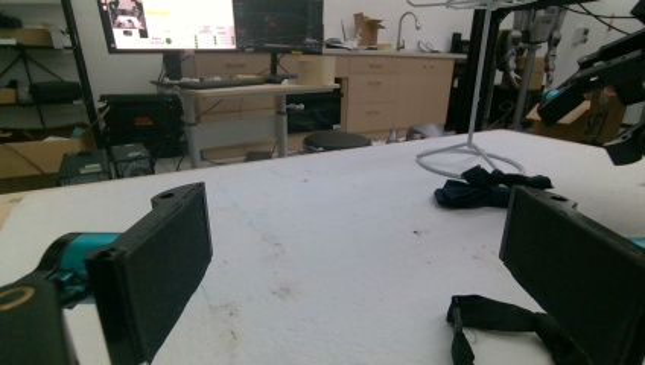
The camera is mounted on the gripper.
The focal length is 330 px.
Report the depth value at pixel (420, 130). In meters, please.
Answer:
2.50
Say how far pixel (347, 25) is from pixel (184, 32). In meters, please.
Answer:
1.91
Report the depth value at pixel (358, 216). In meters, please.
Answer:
0.30
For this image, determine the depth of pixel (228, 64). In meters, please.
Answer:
2.42
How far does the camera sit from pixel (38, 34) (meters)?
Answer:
2.19
